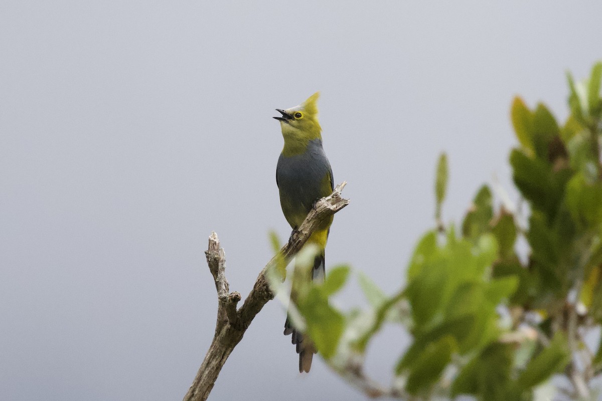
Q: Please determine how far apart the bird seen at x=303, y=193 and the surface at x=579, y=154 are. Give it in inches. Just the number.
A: 13.9
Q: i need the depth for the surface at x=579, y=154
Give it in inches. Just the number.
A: 15.5
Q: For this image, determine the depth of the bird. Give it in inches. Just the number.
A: 28.5
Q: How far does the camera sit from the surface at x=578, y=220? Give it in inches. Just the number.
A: 15.1
